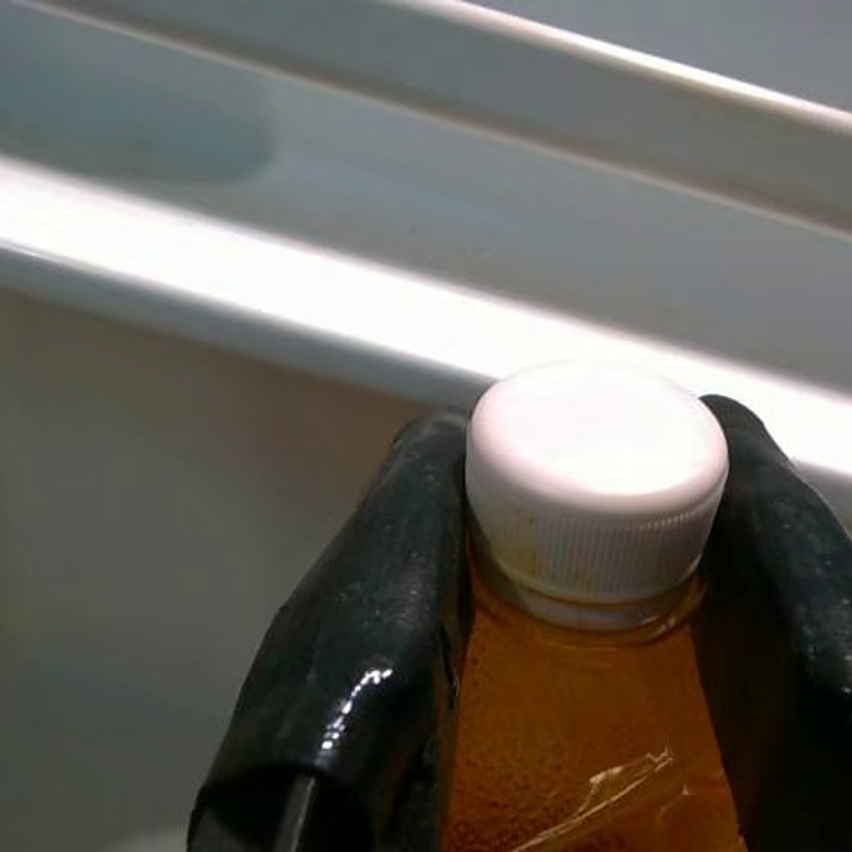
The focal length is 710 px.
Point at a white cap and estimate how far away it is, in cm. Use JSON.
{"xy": [595, 460], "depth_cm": 7.0}
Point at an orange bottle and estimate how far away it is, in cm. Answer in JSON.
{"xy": [586, 753], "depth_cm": 8.5}
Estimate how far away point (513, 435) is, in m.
0.072
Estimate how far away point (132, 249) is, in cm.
12.0
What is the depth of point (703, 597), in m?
0.076
